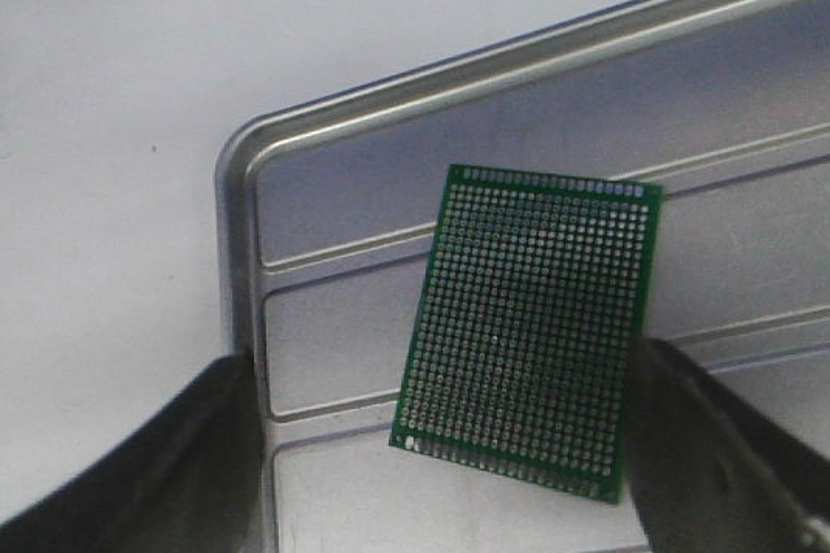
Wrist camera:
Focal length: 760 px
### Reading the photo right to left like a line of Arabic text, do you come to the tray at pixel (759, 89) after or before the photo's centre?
before

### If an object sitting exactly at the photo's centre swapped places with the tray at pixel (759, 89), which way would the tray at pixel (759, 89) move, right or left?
left

